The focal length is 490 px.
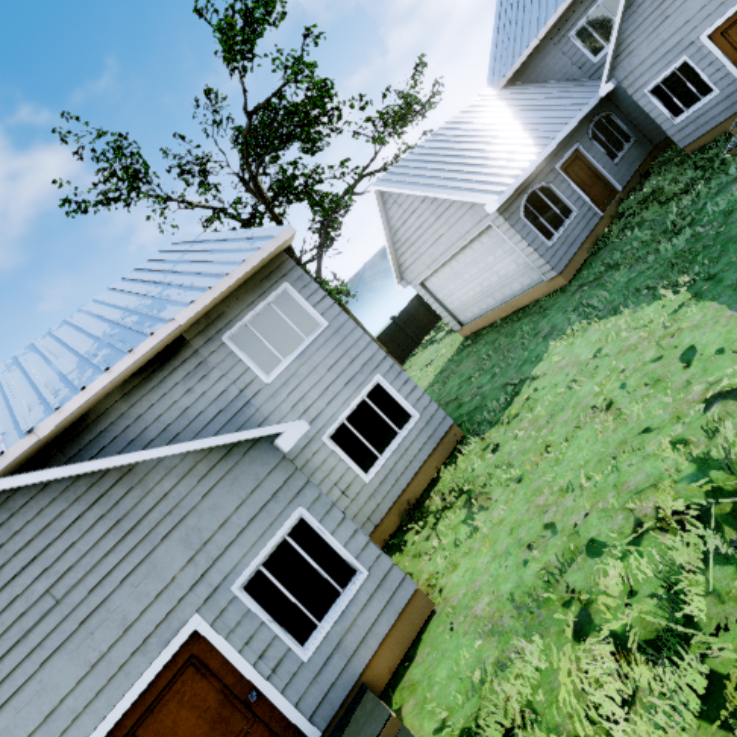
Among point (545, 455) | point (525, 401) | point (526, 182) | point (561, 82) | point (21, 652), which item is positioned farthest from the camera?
point (561, 82)

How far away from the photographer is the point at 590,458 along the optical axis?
289 inches

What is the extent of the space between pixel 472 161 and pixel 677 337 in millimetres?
9959

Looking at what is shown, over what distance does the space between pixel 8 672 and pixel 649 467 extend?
7843 mm

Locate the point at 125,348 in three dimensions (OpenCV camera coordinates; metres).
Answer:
(-4.61, -0.42, 9.12)

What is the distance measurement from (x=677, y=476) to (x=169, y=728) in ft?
22.0

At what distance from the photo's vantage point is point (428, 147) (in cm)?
1708

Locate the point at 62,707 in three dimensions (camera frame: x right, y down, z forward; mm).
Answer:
(-3434, 3764, 5786)

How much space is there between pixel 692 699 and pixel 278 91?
720 inches

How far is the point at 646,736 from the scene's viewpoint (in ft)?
13.3

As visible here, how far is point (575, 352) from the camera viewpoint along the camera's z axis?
34.4 feet

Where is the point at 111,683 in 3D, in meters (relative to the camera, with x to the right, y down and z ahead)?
(-3.00, 3.63, 5.99)

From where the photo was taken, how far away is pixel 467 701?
5.90m

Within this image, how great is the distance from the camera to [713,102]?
13.0 m

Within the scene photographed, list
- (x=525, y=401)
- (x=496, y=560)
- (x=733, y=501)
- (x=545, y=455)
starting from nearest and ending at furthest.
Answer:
(x=733, y=501) → (x=496, y=560) → (x=545, y=455) → (x=525, y=401)

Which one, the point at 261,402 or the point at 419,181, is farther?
the point at 419,181

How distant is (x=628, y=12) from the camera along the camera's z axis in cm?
1263

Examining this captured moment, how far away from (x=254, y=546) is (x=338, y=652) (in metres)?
1.82

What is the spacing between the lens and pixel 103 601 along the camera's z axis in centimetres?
612

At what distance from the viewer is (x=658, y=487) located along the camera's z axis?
5.98 m

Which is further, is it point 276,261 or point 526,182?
point 526,182

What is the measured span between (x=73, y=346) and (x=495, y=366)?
35.4 ft

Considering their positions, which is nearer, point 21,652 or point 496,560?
point 21,652
